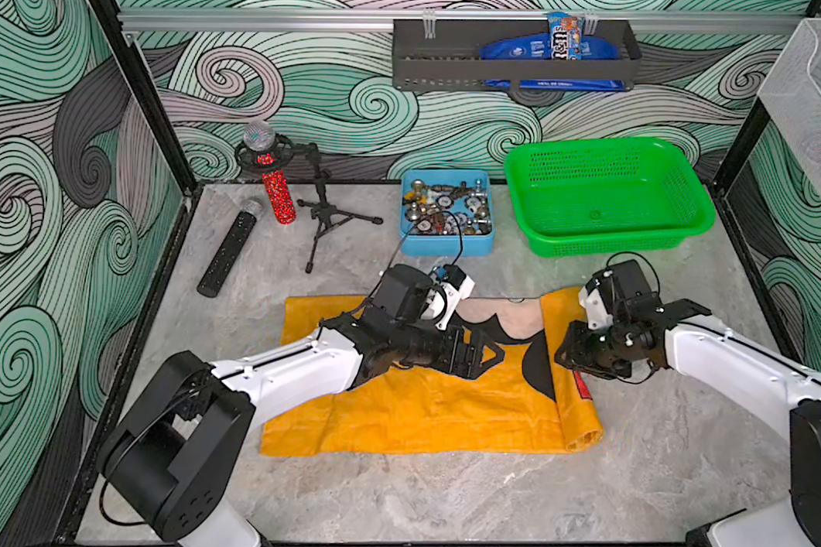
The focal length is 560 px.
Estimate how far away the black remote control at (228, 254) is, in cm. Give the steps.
True size: about 18.9 cm
Opposite edges: (205, 296), (250, 212)
Size in the image = sqrt((250 - 205)^2 + (296 - 212)^2) = 95 px
Distance from the camera = focal length * true size / size in the image = 560 * 18.9 / 95 = 111.4 cm
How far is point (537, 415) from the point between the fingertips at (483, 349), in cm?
15.1
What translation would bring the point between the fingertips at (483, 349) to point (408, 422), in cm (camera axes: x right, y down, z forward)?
-11.4, 12.3, 3.2
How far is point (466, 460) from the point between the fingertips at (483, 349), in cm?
17.2
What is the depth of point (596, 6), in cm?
97.4
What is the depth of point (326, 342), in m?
0.619
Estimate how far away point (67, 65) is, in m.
0.875
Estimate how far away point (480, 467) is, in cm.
85.0
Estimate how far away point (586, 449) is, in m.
0.846
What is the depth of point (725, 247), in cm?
113.5
